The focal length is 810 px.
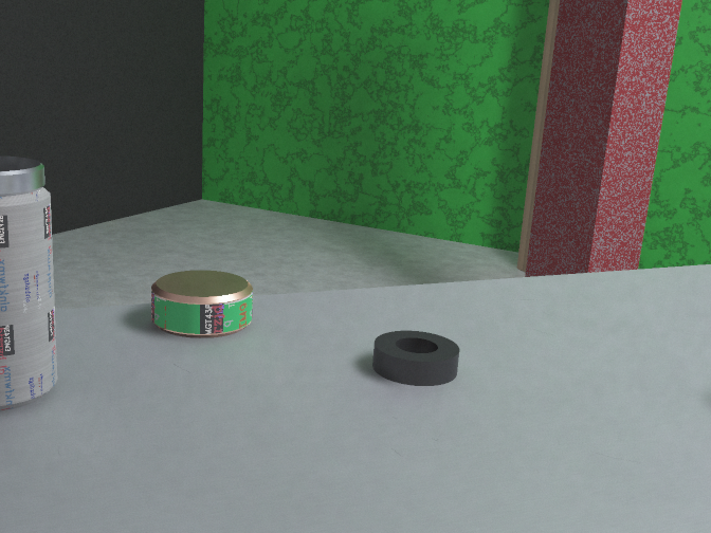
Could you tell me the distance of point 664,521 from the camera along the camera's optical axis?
1.441ft

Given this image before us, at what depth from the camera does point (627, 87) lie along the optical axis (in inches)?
77.15

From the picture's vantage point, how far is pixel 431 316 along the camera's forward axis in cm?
74.0

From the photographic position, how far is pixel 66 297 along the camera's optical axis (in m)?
2.653

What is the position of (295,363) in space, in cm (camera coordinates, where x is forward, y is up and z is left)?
(61.3, -7.3, 4.5)

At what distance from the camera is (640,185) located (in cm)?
205.9

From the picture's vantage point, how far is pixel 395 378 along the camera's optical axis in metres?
0.591

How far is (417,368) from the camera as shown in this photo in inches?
23.00

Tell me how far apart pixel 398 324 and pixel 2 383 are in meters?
0.340

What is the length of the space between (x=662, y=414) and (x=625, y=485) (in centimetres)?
11.7

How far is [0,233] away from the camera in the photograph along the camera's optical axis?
46.9cm

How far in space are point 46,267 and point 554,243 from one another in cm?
182.4

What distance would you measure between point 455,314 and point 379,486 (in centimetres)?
32.0

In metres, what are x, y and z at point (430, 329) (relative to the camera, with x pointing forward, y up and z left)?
(0.707, -0.055, -0.064)

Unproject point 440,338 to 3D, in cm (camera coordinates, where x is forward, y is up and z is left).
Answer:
(63.0, -5.6, -6.6)

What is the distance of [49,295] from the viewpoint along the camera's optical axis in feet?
1.676
